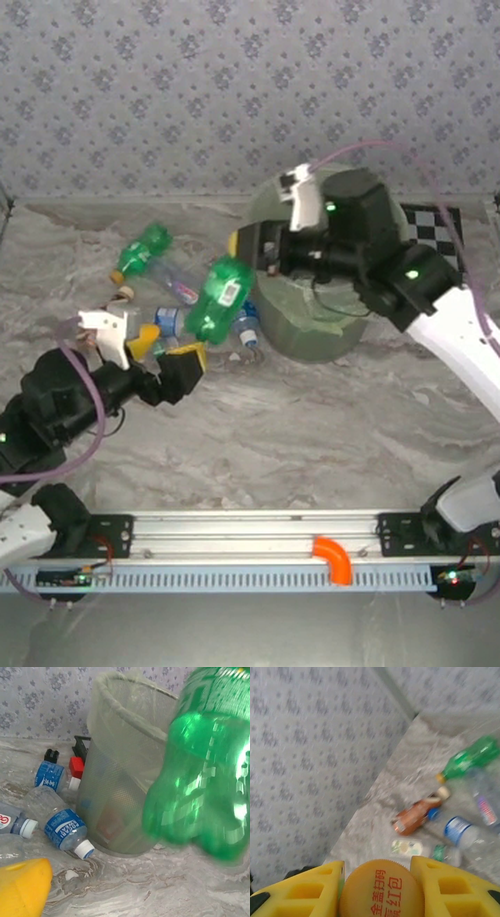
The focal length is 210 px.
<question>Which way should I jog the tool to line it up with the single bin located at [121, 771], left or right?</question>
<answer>left</answer>
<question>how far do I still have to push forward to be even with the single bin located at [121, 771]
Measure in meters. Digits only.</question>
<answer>0.207</answer>
